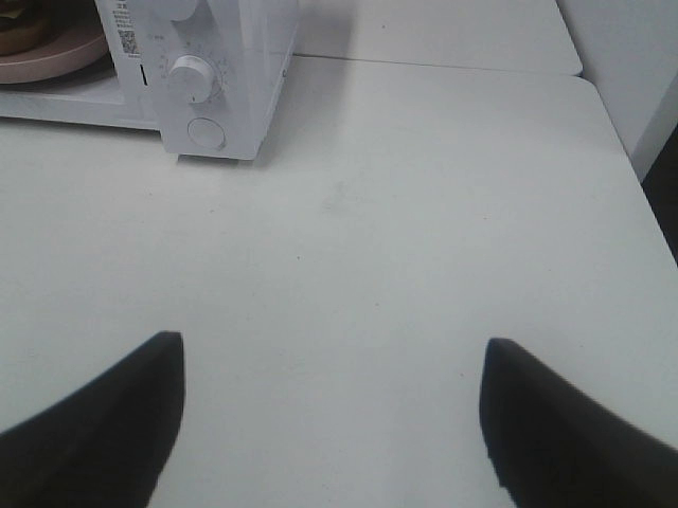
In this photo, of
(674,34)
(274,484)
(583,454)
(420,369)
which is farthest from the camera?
(674,34)

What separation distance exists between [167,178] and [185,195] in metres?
0.03

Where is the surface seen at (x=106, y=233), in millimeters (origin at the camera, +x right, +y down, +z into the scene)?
(-208, -1, 476)

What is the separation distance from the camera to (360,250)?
1.528 ft

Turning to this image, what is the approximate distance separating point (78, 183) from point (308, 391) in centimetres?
31.7

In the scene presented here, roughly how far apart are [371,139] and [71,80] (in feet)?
1.04

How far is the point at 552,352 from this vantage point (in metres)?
0.40

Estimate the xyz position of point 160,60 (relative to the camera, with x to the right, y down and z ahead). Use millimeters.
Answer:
(-153, -149, 458)

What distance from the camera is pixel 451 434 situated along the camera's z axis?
0.35 meters

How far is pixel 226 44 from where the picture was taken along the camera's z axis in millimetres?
441

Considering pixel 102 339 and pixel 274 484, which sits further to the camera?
pixel 102 339

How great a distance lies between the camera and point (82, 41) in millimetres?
555

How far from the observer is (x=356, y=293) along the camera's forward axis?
0.43m

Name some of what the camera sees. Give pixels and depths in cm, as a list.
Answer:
- microwave (228,64): 45.4 cm
- burger (18,29): 54.1 cm

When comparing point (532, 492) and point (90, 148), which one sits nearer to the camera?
point (532, 492)

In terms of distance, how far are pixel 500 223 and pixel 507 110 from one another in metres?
0.19

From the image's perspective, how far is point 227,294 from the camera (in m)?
0.43

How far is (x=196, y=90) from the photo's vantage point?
0.46 metres
